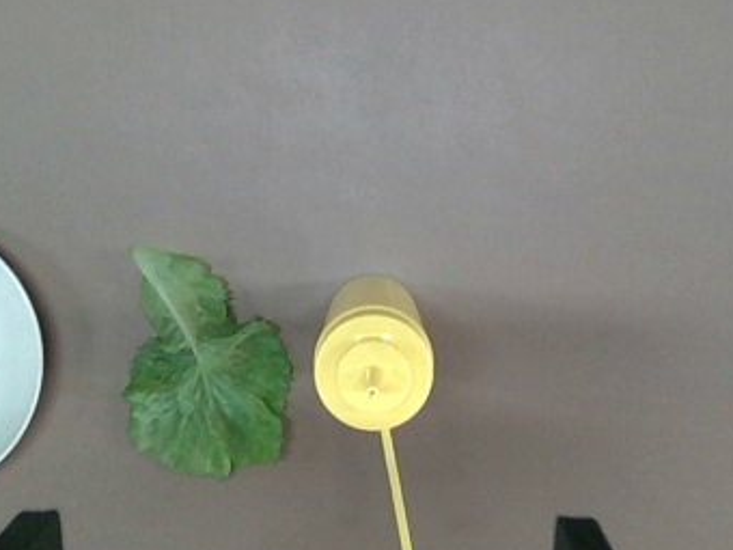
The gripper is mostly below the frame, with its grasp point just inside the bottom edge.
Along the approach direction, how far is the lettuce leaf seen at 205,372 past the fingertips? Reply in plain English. For the fingertips to be even with the lettuce leaf seen at 205,372, the arm must advance 40.4 cm.
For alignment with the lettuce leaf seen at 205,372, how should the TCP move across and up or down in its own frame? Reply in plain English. The in-plane displacement from the gripper axis to the lettuce leaf seen at 205,372 amounts to 10.0 cm left and 8.2 cm down.
